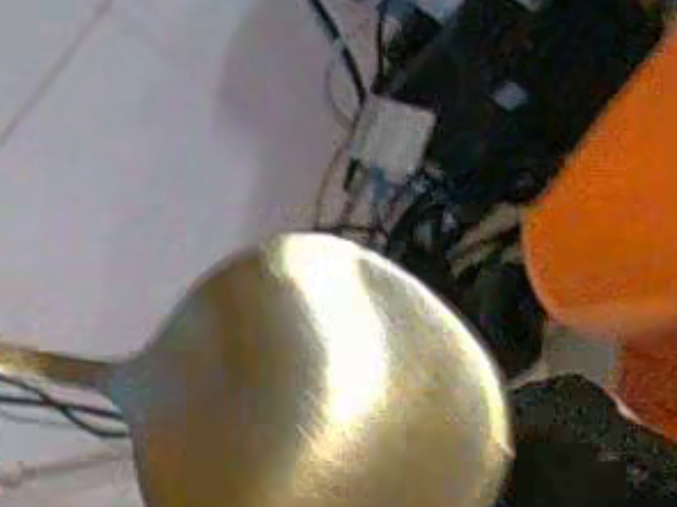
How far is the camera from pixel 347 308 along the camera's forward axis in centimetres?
10.2

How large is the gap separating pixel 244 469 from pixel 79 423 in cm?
64.3

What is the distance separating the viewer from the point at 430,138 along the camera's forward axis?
0.625 m

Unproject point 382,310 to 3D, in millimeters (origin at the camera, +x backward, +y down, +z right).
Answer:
(-100, 6, 4)

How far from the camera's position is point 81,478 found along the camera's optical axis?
70.8 cm

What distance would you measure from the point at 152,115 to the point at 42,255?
147 millimetres

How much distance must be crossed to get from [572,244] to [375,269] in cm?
23.8

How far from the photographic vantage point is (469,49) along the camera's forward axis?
58.8 cm

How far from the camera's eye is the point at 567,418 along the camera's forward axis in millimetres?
89

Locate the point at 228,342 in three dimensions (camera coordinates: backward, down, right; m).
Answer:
(-0.109, 0.011, -0.013)

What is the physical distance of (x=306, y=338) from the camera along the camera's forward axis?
0.337ft

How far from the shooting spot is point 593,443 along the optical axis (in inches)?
3.33

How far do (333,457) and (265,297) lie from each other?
0.020 m

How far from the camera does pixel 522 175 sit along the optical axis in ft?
1.968

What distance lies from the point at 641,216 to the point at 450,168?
1.026ft

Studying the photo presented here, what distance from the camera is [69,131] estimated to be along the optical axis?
74.0 cm

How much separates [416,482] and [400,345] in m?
0.014

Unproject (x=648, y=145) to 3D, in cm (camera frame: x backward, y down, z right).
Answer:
(-34.0, -3.6, 10.4)
